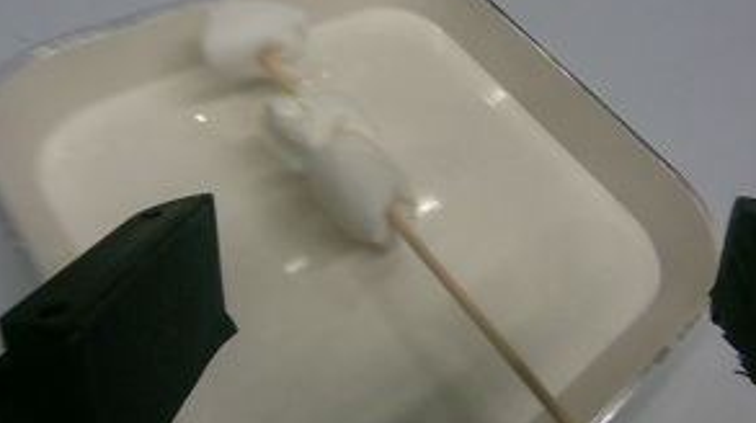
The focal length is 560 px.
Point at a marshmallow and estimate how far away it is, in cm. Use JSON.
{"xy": [254, 27], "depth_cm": 15.0}
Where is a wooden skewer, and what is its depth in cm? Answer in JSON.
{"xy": [393, 215], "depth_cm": 13.9}
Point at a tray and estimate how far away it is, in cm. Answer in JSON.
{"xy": [359, 408], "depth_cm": 12.6}
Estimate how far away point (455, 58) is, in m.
0.195
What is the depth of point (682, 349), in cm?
15.4
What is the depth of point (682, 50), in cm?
23.0
